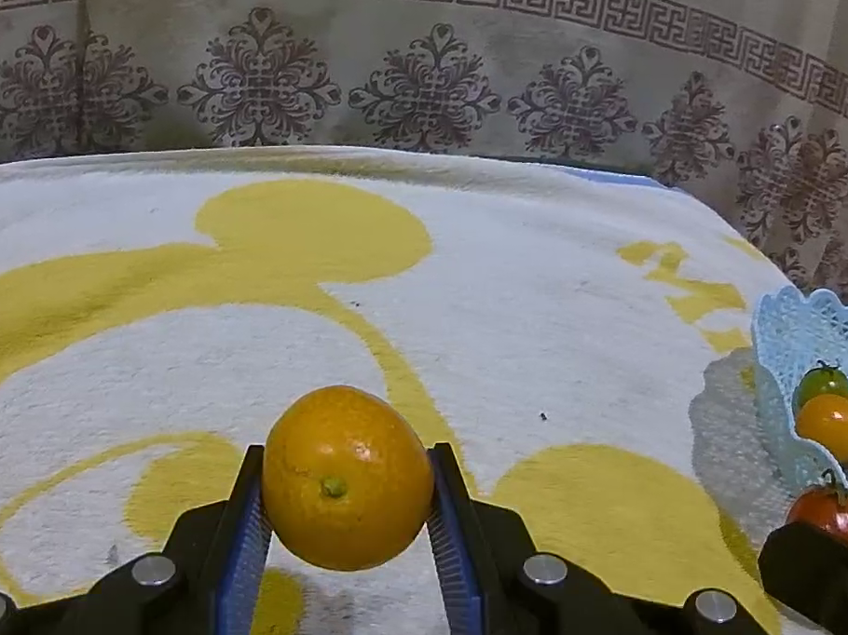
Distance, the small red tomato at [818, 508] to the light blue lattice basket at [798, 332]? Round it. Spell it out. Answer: twenty-four centimetres
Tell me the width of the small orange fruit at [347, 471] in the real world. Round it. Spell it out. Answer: three centimetres
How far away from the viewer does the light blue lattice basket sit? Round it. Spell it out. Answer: twenty-seven centimetres
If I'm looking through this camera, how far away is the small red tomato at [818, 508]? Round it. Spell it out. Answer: nine centimetres
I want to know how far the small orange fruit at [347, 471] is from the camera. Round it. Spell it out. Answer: nine centimetres
